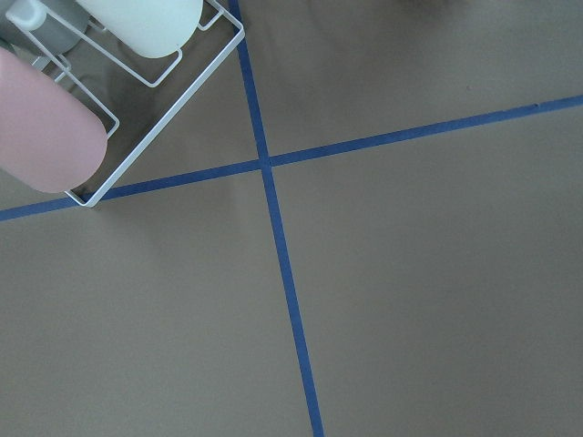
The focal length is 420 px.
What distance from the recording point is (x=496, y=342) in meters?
0.391

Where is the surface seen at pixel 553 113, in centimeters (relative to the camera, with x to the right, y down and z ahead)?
(24.9, -10.3, 40.2)

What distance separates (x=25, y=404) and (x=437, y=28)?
526mm

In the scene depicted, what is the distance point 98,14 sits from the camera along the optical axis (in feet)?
0.918

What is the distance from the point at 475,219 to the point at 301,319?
7.38 inches

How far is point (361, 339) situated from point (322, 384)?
2.15 inches

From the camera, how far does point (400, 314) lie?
393 millimetres

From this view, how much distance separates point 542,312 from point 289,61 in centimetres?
33.5

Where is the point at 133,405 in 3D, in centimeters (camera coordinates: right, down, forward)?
(-14.6, 17.0, 39.0)

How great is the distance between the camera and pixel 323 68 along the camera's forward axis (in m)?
0.406

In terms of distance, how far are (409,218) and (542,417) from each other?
0.218 m

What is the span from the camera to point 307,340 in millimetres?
392

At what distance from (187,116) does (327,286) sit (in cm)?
20.9

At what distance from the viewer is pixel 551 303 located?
39.2cm

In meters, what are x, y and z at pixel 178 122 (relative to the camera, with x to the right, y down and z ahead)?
(-0.108, -0.094, 0.404)

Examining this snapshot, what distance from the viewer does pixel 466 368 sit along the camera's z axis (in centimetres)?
39.0

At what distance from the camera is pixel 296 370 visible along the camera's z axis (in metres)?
0.391

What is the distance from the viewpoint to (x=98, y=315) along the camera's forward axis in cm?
39.5
